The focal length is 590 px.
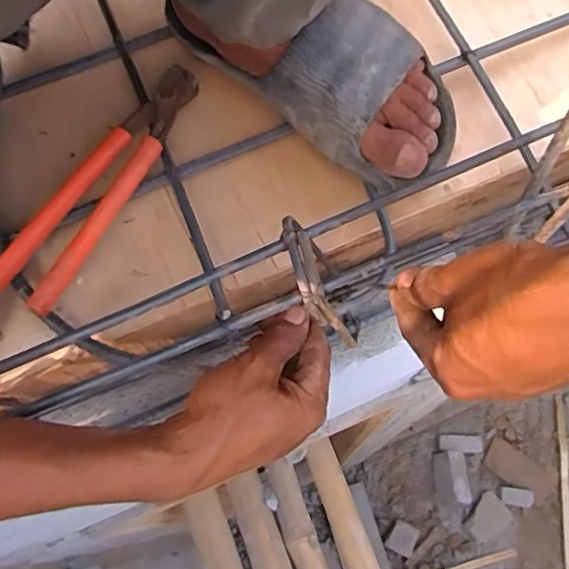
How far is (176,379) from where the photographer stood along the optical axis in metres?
0.482

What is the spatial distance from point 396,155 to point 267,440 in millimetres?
224

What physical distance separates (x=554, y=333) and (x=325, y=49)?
0.895 feet

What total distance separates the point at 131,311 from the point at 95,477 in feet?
0.323

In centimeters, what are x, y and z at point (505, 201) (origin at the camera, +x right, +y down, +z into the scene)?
(19.6, -7.4, 52.5)

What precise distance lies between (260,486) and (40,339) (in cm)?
66.2

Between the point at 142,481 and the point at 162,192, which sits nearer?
the point at 142,481

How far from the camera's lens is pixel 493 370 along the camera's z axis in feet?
0.820

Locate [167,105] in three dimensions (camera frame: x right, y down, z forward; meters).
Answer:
(-0.092, -0.141, 0.464)

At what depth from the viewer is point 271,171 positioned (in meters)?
0.484

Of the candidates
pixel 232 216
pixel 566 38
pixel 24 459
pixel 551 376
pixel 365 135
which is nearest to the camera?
pixel 551 376

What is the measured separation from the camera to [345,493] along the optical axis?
1.010 meters

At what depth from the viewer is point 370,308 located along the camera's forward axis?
0.476 m

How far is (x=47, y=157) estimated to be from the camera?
1.632 ft

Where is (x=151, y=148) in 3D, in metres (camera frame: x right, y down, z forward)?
(-0.101, -0.103, 0.447)

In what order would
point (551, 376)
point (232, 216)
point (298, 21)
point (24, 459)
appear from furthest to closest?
1. point (232, 216)
2. point (298, 21)
3. point (24, 459)
4. point (551, 376)

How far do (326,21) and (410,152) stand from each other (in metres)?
0.109

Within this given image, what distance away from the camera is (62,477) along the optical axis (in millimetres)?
282

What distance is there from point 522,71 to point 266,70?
23.1 centimetres

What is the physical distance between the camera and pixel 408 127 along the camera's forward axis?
43.6 cm

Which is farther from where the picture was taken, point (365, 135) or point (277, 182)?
point (277, 182)

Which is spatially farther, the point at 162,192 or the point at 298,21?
the point at 162,192

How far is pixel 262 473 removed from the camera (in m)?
1.041
